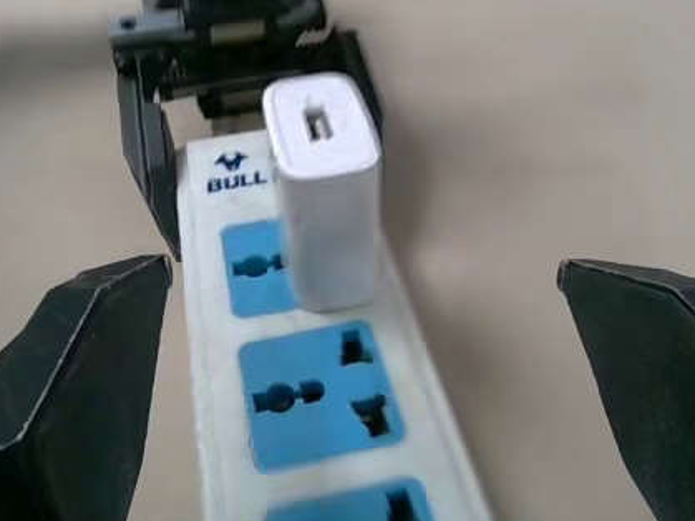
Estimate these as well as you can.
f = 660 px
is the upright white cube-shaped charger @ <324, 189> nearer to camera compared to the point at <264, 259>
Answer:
Yep.
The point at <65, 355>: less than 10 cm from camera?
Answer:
Yep.
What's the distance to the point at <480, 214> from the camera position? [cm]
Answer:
24.6 cm.
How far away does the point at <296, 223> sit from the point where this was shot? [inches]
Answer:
6.3 in.
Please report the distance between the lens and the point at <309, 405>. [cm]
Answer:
16.4 cm.
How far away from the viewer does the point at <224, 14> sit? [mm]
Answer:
217 mm.
